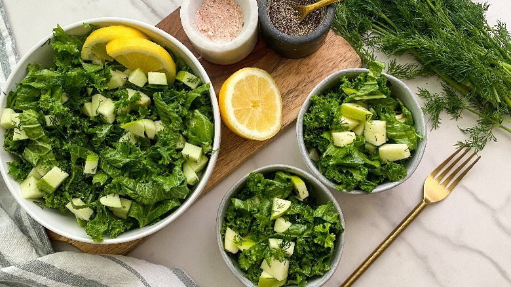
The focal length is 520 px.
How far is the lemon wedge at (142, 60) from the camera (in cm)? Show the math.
Edge pixels: (106, 45), (176, 69)
True span: about 6.3 cm
Span in pixels = sqrt((176 - 106)^2 + (69 - 45)^2) = 74 px
Depth = focal length * true span / span in pixels = 520 * 6.3 / 74 = 44.3 cm
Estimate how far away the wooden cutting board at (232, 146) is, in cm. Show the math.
Edge pixels: (77, 248), (329, 29)
True span: about 33.4 cm
Span in pixels = sqrt((329 - 77)^2 + (248 - 29)^2) = 334 px
Depth = focal length * true span / span in pixels = 520 * 33.4 / 334 = 52.0 cm
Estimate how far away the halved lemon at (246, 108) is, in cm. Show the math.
Edge pixels: (251, 67), (251, 140)
True span: about 6.7 cm
Span in pixels = 140 - 67 = 73 px
Depth = focal length * true span / span in pixels = 520 * 6.7 / 73 = 47.7 cm
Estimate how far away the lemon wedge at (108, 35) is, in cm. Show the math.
Edge pixels: (82, 59), (137, 29)
True span: about 5.4 cm
Span in pixels = sqrt((137 - 82)^2 + (59 - 29)^2) = 63 px
Depth = focal length * true span / span in pixels = 520 * 5.4 / 63 = 44.6 cm
